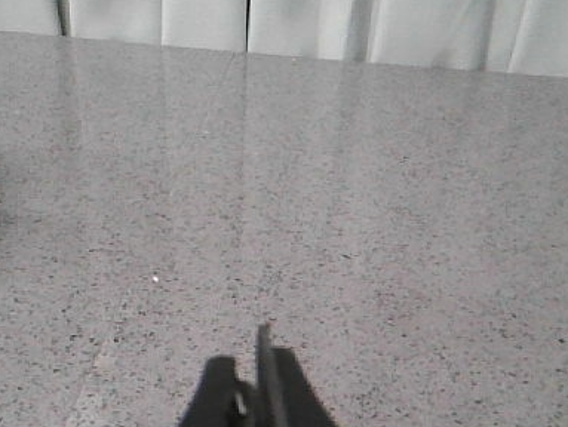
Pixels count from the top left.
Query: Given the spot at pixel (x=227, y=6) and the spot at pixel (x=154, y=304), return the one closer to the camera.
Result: the spot at pixel (x=154, y=304)
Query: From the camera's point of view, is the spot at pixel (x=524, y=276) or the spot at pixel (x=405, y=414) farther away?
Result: the spot at pixel (x=524, y=276)
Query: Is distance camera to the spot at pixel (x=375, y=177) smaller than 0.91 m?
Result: yes
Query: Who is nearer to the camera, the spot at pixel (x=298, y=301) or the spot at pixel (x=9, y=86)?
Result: the spot at pixel (x=298, y=301)
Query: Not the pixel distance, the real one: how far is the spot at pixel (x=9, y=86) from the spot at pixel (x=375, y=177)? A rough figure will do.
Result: 0.34 m
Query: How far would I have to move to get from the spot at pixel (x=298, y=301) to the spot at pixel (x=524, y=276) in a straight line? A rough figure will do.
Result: 0.14 m
